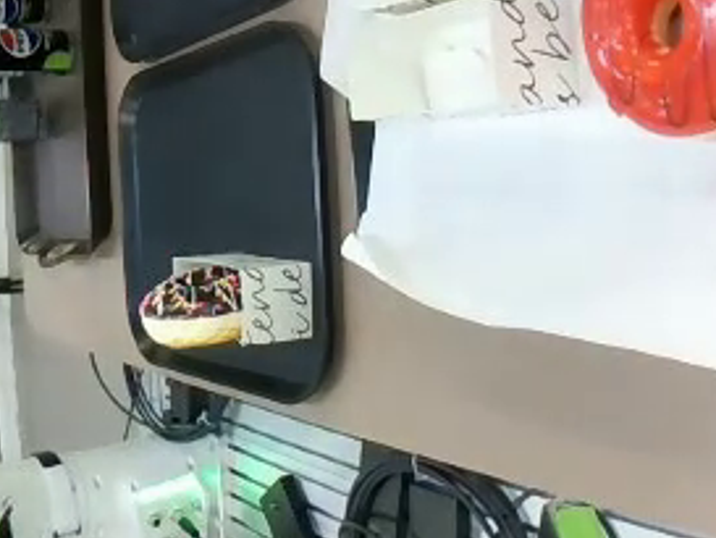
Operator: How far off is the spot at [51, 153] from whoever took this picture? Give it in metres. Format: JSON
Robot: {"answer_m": 1.066}
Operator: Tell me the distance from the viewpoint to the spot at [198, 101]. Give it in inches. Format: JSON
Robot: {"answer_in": 29.8}
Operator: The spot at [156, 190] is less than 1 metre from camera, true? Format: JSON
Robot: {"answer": true}
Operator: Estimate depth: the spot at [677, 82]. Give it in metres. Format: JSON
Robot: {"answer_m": 0.352}
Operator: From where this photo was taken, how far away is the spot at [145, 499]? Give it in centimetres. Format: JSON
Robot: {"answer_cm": 106.5}
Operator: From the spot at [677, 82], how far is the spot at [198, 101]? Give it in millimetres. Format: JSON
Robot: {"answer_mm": 482}
